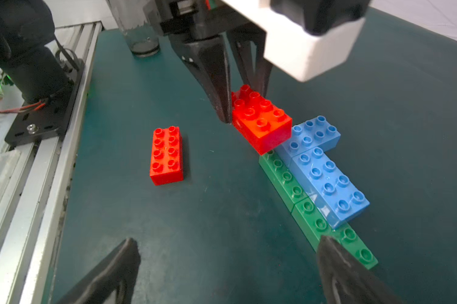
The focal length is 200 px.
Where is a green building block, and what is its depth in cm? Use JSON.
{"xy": [313, 223], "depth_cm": 18.8}
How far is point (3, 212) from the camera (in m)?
0.217
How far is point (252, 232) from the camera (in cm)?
19.9
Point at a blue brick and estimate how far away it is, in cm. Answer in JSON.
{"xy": [339, 201], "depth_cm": 17.5}
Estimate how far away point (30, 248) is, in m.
0.192
